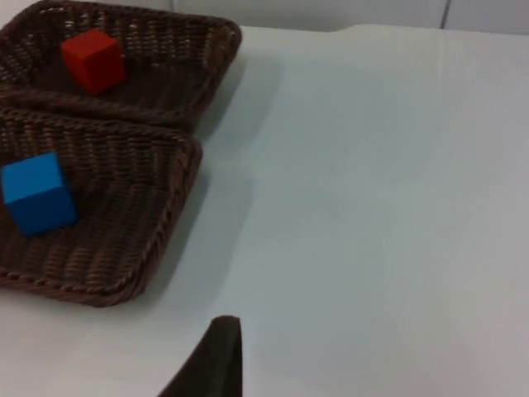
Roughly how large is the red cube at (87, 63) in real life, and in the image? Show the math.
True size ≈ 6.9 cm
Edges: (70, 72), (120, 48)
Size in the image = √((120 − 70)² + (72 − 48)²) = 55 px
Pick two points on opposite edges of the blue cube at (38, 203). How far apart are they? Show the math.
True size ≈ 6.8 cm
Edges: (24, 160), (47, 229)
Size in the image = √((47 − 24)² + (229 − 160)²) = 73 px
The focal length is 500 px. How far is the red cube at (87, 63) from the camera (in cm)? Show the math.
Depth = focal length × true size / size in the image = 500 × 6.9 / 55 = 62.7 cm
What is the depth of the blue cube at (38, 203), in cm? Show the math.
Depth = focal length × true size / size in the image = 500 × 6.8 / 73 = 46.6 cm
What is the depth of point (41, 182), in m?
0.46
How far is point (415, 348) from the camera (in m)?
0.41
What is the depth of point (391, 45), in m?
0.69
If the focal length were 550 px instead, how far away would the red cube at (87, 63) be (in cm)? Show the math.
Depth = focal length × true size / size in the image = 550 × 6.9 / 55 = 69.0 cm
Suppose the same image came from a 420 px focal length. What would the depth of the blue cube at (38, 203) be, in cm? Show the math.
Depth = focal length × true size / size in the image = 420 × 6.8 / 73 = 39.1 cm
